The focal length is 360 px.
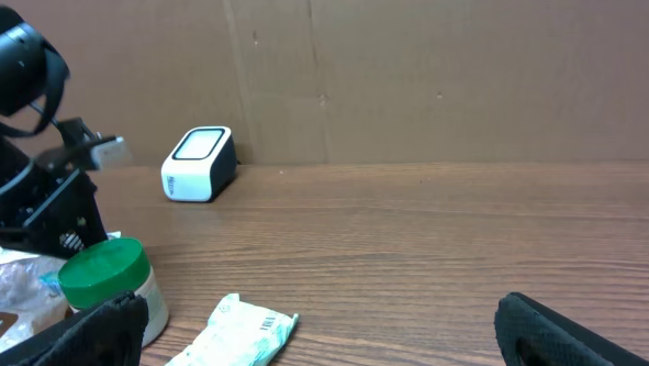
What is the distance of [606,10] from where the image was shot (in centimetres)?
46.2

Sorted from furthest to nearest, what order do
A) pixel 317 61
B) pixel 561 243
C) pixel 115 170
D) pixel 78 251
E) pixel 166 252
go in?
pixel 115 170, pixel 317 61, pixel 166 252, pixel 561 243, pixel 78 251

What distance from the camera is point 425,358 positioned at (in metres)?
0.282

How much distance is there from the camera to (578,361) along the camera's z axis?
6.6 centimetres

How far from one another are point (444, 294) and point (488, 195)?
208 millimetres

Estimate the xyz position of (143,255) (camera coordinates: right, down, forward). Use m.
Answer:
(-0.158, 0.063, 0.313)

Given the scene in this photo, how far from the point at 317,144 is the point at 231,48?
22.2cm

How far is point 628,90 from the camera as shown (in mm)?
496

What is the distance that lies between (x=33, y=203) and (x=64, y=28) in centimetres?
54.5

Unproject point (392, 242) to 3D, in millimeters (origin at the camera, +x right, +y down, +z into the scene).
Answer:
(81, 70, 421)

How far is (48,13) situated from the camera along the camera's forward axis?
66.3 cm

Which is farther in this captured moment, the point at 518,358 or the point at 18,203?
the point at 18,203

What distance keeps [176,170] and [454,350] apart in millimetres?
460

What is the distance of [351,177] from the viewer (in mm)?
591

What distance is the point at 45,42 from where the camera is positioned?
280 mm

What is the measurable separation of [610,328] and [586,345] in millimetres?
301

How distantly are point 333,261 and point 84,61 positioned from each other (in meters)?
0.645

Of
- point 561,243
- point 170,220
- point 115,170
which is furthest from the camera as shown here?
point 115,170

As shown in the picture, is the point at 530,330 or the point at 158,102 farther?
the point at 158,102

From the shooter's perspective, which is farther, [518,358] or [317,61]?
[317,61]

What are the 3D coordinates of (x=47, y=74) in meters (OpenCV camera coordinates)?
(-0.222, -0.087, 0.284)

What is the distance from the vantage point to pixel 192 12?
0.596m

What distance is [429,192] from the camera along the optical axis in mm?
516
